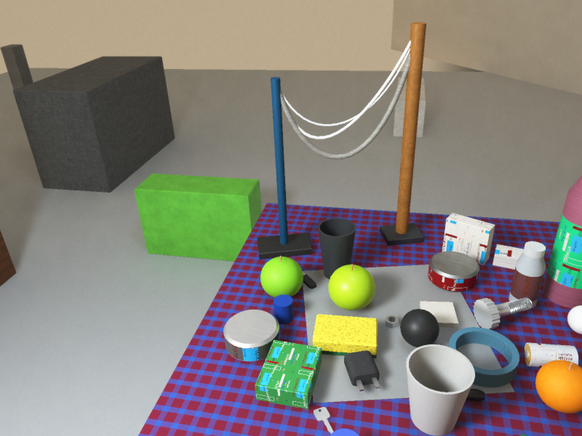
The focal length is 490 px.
What's the camera's distance to the surface at (303, 358)?
69.3 centimetres.
How far is the cup near (440, 377) away from the bottle near (529, 273)?
26.0 centimetres.
What's the depth to the box near (468, 237)?
91.6 centimetres.
The cup near (440, 377) or the bolt near (493, 312), farther from camera?
The bolt.
So how far away from us is the bottle near (529, 273) in this picture?
77.9 centimetres.
